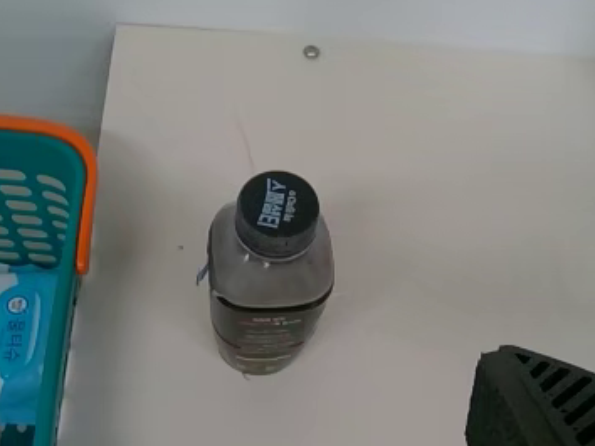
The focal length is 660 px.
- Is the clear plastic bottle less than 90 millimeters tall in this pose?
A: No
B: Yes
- A
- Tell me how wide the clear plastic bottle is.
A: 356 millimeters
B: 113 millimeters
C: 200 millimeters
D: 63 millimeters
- D
